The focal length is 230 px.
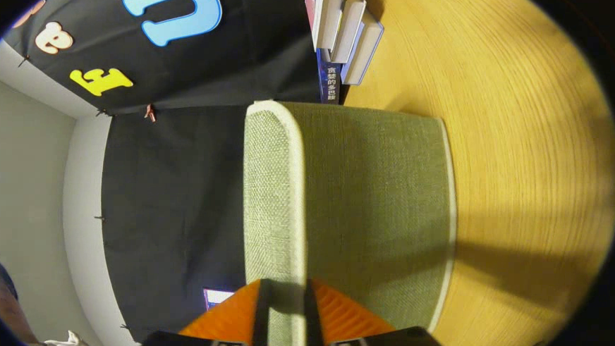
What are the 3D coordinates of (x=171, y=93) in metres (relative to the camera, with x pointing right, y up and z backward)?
(-0.707, 0.503, -1.012)

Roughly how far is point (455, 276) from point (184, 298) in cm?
140.9

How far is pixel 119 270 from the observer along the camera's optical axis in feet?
3.522

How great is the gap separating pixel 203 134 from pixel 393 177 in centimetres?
115.1

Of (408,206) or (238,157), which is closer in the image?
(408,206)

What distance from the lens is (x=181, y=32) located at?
57.1 centimetres

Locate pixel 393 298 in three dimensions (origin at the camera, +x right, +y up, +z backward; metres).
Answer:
(0.077, -0.121, -0.161)

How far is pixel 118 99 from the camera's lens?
958mm

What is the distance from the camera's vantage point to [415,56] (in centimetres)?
21.8

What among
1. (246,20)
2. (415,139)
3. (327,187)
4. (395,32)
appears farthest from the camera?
(246,20)

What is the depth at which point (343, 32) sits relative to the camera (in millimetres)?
294

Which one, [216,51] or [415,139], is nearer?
[415,139]

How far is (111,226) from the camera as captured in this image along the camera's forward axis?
1125mm

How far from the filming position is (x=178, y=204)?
1094mm

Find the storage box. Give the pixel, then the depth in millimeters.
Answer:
(374, 206), 165 millimeters

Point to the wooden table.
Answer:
(522, 135)

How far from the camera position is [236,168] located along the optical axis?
3.550 ft

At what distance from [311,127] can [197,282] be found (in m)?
1.283

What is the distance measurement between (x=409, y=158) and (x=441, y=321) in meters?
0.193
